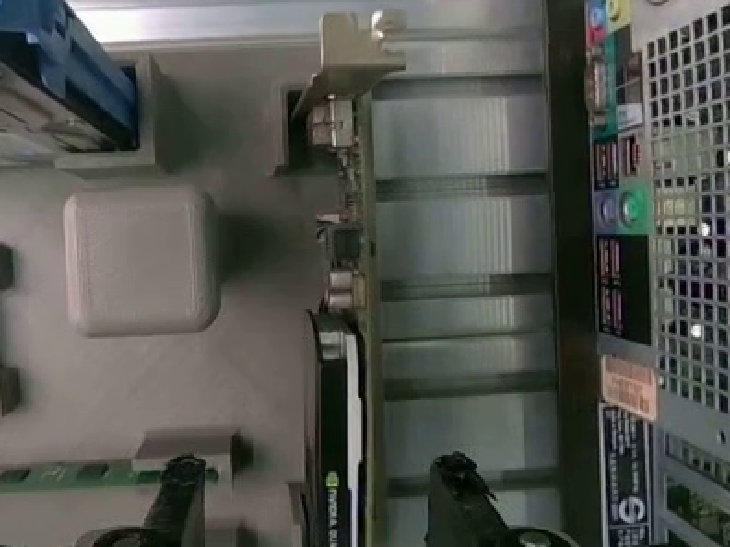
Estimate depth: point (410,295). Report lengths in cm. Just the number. 29.3
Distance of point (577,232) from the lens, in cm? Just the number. 28.1
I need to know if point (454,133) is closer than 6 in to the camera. no
